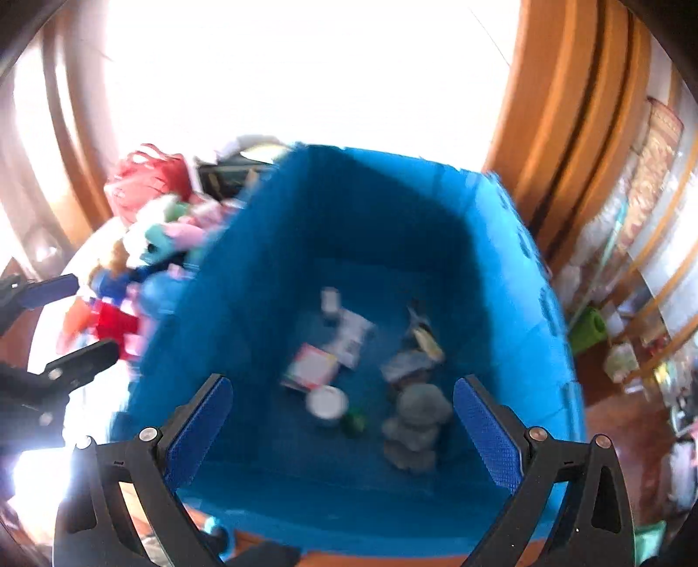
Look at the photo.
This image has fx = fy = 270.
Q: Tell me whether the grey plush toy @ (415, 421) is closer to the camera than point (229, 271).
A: No
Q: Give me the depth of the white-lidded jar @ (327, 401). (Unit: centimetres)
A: About 38.4 centimetres
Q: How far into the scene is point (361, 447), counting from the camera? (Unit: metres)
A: About 0.401 metres
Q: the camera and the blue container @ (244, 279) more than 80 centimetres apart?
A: No
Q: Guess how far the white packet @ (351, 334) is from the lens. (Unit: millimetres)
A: About 517 millimetres
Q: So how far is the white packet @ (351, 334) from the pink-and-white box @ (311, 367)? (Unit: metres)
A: About 0.108 metres
